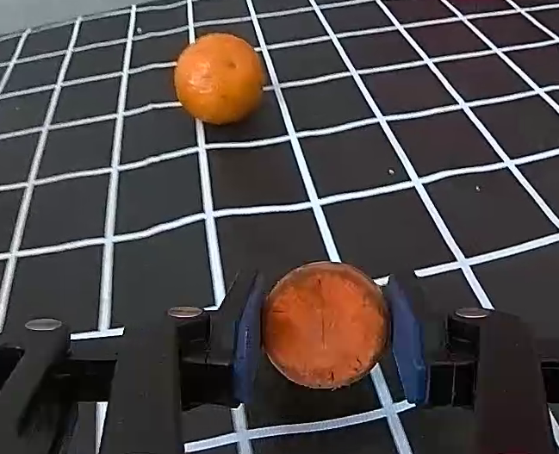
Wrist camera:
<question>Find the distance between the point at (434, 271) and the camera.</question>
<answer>20.0 cm</answer>
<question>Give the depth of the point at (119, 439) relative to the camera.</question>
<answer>7.2 cm</answer>
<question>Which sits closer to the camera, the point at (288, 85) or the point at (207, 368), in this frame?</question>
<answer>the point at (207, 368)</answer>
